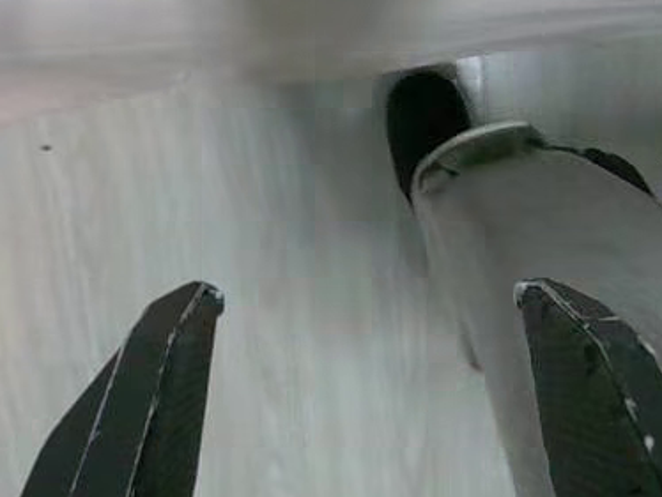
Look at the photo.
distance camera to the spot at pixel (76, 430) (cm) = 7
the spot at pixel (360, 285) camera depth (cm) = 64
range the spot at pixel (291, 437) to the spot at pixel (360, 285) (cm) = 16
